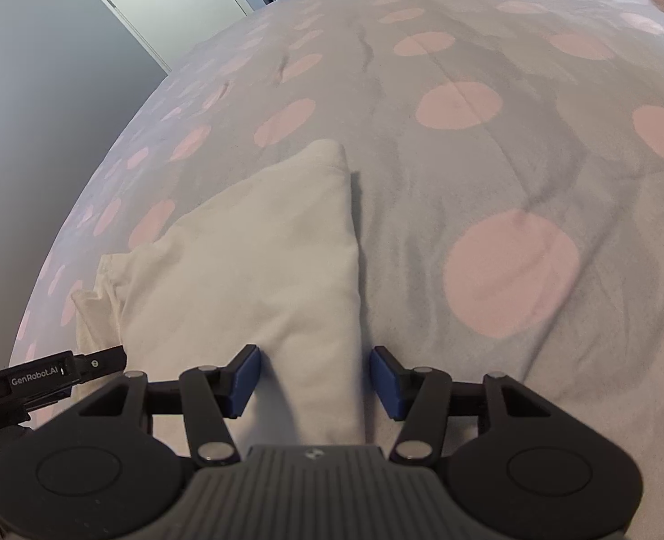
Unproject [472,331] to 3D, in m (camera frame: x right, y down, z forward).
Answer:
(0.061, 0.026, 0.137)

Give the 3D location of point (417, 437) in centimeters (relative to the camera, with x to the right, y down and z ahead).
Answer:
(1.8, 3.5, 6.3)

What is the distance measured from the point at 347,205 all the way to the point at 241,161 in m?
0.166

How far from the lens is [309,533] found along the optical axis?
38mm

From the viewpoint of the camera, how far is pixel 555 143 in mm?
162

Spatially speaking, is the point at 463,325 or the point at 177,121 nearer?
the point at 463,325

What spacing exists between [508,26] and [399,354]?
1.221 ft

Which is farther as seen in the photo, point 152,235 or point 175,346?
point 152,235

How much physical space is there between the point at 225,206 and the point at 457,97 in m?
0.198

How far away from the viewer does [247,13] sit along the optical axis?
1.787 m

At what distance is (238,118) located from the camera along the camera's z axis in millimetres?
386

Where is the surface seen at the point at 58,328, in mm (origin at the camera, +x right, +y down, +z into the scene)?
(-383, 81, 354)

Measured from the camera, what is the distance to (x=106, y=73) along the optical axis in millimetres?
1564

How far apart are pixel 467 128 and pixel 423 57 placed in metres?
0.140

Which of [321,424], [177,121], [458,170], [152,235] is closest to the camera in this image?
[321,424]

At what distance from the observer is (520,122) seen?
0.599ft

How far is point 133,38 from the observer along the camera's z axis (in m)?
1.769

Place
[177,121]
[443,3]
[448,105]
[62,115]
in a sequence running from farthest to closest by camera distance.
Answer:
[62,115]
[177,121]
[443,3]
[448,105]

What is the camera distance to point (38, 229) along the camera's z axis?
3.797 feet

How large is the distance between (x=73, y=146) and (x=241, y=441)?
6.549 ft

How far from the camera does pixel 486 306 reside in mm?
140

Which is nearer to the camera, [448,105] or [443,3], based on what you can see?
[448,105]
